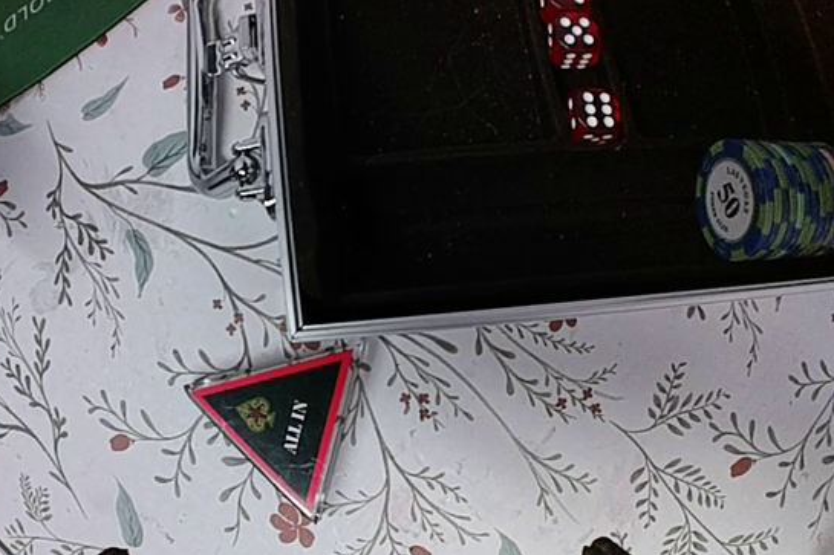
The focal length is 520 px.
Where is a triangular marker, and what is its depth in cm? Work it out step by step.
Location: (277, 415)
Edges: (270, 370), (305, 513)
Apparent span = sqrt((305 - 270)^2 + (513 - 370)^2) = 147 px
True span: about 5.2 cm
Depth = focal length * true span / apparent span = 520 * 5.2 / 147 = 18.4 cm
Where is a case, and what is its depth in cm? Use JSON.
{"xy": [417, 164], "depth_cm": 15.7}
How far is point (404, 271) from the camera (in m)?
0.166
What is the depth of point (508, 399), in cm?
17.2
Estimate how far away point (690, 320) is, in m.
0.161
